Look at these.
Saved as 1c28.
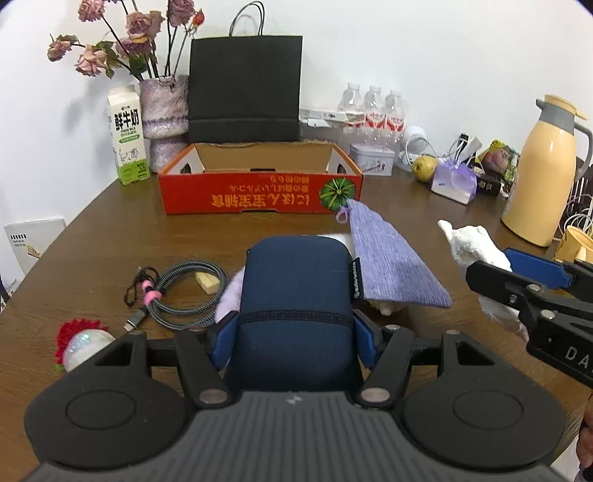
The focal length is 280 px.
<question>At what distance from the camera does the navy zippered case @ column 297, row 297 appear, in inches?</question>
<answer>The navy zippered case @ column 297, row 297 has a depth from the camera of 5 inches.</answer>
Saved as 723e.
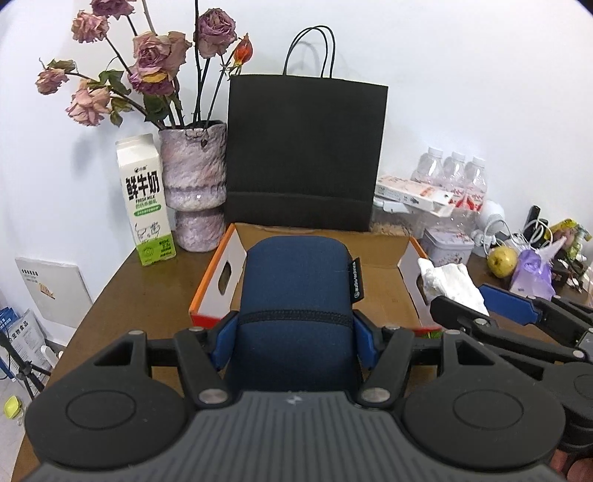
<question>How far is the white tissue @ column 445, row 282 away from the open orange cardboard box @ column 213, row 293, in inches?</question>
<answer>The distance separating the white tissue @ column 445, row 282 and the open orange cardboard box @ column 213, row 293 is roughly 11 inches.</answer>
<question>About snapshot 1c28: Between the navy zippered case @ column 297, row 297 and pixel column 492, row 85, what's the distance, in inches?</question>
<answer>The 3D distance between the navy zippered case @ column 297, row 297 and pixel column 492, row 85 comes to 40 inches.</answer>
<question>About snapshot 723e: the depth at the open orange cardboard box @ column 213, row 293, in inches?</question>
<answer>Relative to the camera, the open orange cardboard box @ column 213, row 293 sits at a depth of 14 inches.</answer>
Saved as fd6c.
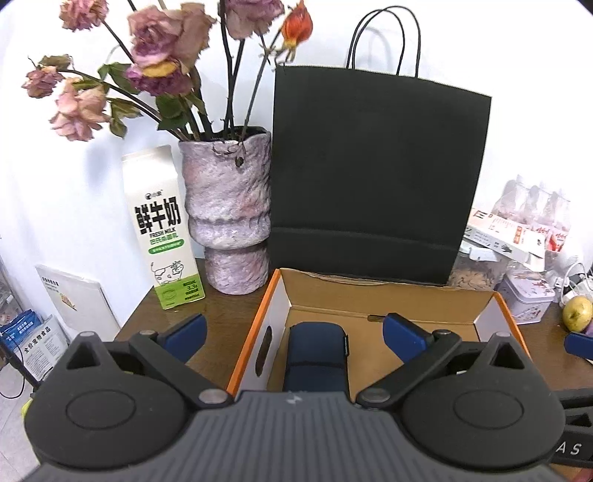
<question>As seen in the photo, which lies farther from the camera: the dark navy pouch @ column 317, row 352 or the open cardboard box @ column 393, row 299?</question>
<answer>Comparing the open cardboard box @ column 393, row 299 and the dark navy pouch @ column 317, row 352, the more distant object is the open cardboard box.</answer>
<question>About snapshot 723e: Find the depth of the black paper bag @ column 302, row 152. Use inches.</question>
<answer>The black paper bag @ column 302, row 152 lies at roughly 17 inches from the camera.</answer>
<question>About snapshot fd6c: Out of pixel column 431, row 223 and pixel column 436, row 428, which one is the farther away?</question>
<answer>Looking at pixel column 431, row 223 and pixel column 436, row 428, the one further back is pixel column 431, row 223.</answer>
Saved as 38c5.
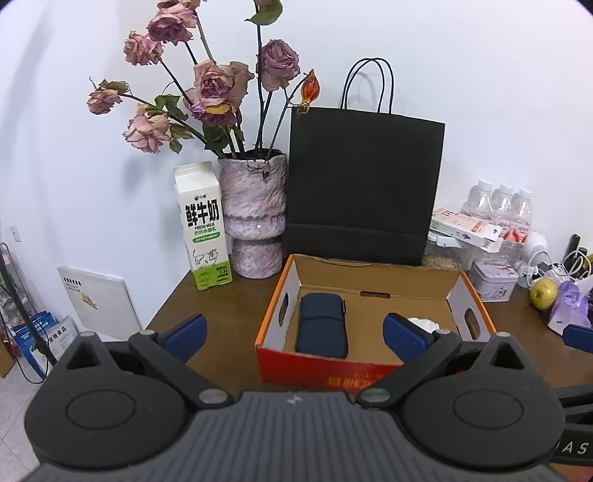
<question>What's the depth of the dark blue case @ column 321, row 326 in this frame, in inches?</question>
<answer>The distance between the lens and the dark blue case @ column 321, row 326 is 15 inches.</answer>
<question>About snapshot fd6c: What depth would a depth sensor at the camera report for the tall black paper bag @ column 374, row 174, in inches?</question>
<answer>The distance from the camera to the tall black paper bag @ column 374, row 174 comes out to 12 inches.</answer>
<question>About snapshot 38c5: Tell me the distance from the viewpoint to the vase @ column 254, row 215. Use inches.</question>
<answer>The z-distance from the camera to the vase @ column 254, row 215 is 18 inches.</answer>
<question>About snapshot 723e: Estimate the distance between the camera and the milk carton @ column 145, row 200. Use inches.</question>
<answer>Looking through the camera, the milk carton @ column 145, row 200 is about 16 inches away.</answer>
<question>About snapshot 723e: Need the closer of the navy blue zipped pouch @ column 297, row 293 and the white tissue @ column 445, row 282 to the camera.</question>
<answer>Of the navy blue zipped pouch @ column 297, row 293 and the white tissue @ column 445, row 282, the shallower in depth is the navy blue zipped pouch.</answer>
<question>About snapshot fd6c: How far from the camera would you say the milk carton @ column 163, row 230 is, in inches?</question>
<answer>The distance from the camera to the milk carton @ column 163, row 230 is 13 inches.</answer>
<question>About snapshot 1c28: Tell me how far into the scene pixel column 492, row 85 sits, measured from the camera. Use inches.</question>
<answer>The range from the camera to pixel column 492, row 85 is 25 inches.</answer>
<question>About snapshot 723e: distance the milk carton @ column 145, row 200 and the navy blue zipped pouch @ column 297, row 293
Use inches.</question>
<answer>The Euclidean distance from the milk carton @ column 145, row 200 to the navy blue zipped pouch @ column 297, row 293 measures 15 inches.</answer>
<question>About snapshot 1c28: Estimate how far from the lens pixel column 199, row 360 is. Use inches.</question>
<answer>The distance from the camera to pixel column 199, row 360 comes out to 3 inches.</answer>
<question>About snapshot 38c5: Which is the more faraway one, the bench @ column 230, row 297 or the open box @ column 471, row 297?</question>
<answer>Of the bench @ column 230, row 297 and the open box @ column 471, row 297, the one sitting further away is the bench.</answer>
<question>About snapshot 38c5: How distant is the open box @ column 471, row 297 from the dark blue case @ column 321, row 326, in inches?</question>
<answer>Measured point to point, the dark blue case @ column 321, row 326 and the open box @ column 471, row 297 are 10 inches apart.</answer>
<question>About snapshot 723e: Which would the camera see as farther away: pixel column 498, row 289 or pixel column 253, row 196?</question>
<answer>Seen from the camera, of pixel column 498, row 289 and pixel column 253, row 196 the further one is pixel column 253, row 196.</answer>
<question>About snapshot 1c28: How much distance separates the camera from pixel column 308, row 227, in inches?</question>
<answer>The photo places pixel column 308, row 227 at a depth of 16 inches.</answer>
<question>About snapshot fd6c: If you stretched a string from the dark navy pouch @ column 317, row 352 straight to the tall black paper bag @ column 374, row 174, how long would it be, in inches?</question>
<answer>Going straight from the dark navy pouch @ column 317, row 352 to the tall black paper bag @ column 374, row 174 covers 8 inches.</answer>
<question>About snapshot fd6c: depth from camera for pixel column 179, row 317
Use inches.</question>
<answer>As far as I can tell, pixel column 179, row 317 is 15 inches from the camera.</answer>
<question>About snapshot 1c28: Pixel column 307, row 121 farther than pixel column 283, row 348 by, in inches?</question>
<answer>Pixel column 307, row 121 is farther from the camera than pixel column 283, row 348 by 18 inches.</answer>
